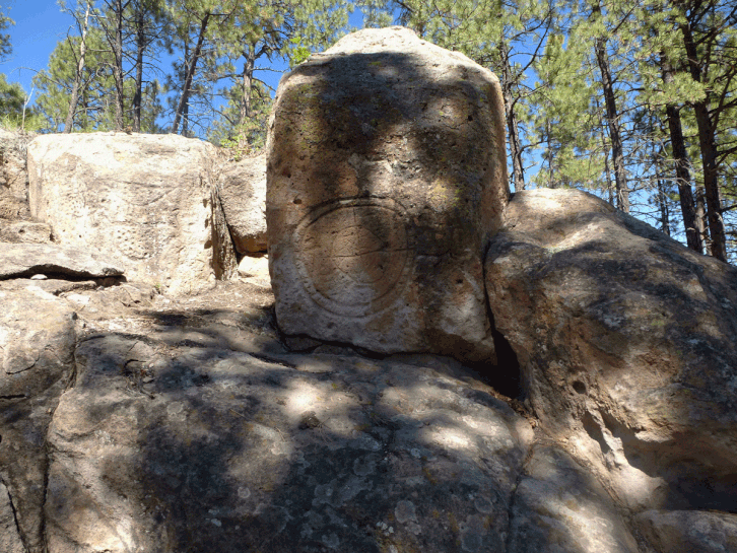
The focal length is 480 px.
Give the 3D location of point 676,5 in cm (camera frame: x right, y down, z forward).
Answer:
(408, -359, 638)

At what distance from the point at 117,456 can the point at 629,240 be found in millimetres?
2834

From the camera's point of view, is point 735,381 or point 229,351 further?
point 229,351

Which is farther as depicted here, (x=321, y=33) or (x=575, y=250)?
(x=321, y=33)

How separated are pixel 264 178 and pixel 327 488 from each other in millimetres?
3449

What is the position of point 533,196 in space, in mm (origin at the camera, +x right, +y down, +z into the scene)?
(1219, -593, 3561)

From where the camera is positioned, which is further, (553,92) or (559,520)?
(553,92)

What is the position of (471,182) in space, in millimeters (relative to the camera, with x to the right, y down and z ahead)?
(654, -599, 3057)

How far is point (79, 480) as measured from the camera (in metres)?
1.94

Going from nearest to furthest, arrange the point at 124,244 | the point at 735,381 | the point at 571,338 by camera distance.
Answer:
the point at 735,381, the point at 571,338, the point at 124,244

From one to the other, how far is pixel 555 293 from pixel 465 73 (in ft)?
5.39

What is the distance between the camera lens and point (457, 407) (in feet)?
8.43

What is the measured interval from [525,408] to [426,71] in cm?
228

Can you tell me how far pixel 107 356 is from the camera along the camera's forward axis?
2334 mm

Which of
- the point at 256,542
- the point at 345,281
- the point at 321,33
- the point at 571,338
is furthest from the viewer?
the point at 321,33

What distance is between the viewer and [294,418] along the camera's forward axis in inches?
88.4

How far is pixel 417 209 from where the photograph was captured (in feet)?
9.98

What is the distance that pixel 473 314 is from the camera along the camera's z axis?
118 inches

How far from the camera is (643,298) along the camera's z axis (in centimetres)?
242

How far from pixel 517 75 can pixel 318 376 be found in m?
7.61

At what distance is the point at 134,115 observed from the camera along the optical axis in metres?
11.3

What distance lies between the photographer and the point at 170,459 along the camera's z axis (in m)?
1.96

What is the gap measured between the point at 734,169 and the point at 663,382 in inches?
315
